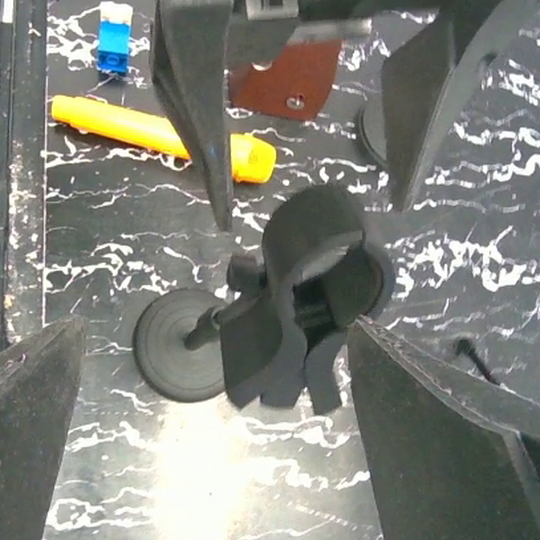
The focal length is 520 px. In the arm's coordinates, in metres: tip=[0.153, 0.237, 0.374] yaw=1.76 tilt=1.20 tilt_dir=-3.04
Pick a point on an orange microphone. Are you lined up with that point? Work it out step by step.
Orange microphone: pixel (154, 138)
Going straight down, the gripper lands at: (134, 404)
Gap right in the picture ≈ 0.005 m
Gap up in the picture ≈ 0.263 m
Picture right, in the arm's axes = (cos(yaw), sin(yaw)) = (cos(1.76), sin(1.76)) = (-0.188, 0.982)
Picture up, in the arm's axes = (-sin(yaw), cos(yaw)) = (-0.982, -0.188)
Move = gap right × picture right + gap up × picture up = 0.005 × (-0.188, 0.982) + 0.263 × (-0.982, -0.188) = (-0.259, -0.045) m
New position = tip + move = (0.153, 0.237) + (-0.259, -0.045) = (-0.106, 0.192) m
Distance to move = √((-0.259)² + (-0.045)²) = 0.263 m
Lined up (within 0.02 m)? 0.263 ≥ 0.02, so no
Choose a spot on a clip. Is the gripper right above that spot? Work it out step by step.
Clip: pixel (305, 296)
Going straight down, the gripper lands at: (134, 404)
Gap right in the picture ≈ 0.050 m
Gap up in the picture ≈ 0.026 m
Picture right, in the arm's axes = (cos(yaw), sin(yaw)) = (cos(1.76), sin(1.76)) = (-0.188, 0.982)
Picture up, in the arm's axes = (-sin(yaw), cos(yaw)) = (-0.982, -0.188)
Move = gap right × picture right + gap up × picture up = 0.050 × (-0.188, 0.982) + 0.026 × (-0.982, -0.188) = (-0.035, 0.044) m
New position = tip + move = (0.153, 0.237) + (-0.035, 0.044) = (0.118, 0.281) m
Distance to move = √((-0.035)² + 0.044²) = 0.056 m
Lined up (within 0.02 m)? 0.056 ≥ 0.02, so no
